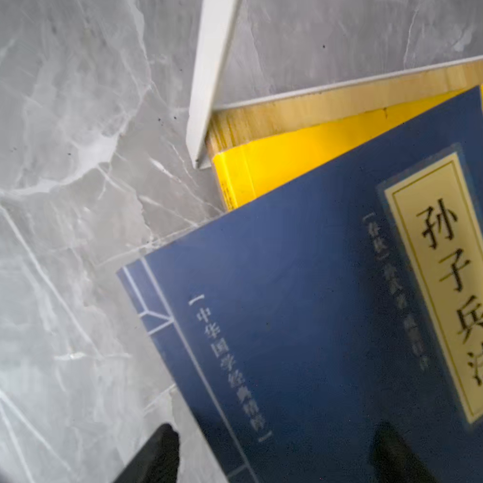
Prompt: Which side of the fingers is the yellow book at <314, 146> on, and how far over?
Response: Right 17 millimetres.

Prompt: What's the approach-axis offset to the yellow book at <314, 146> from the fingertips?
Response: Around 61 millimetres.

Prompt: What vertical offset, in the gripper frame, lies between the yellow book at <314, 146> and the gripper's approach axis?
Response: Up 69 millimetres.

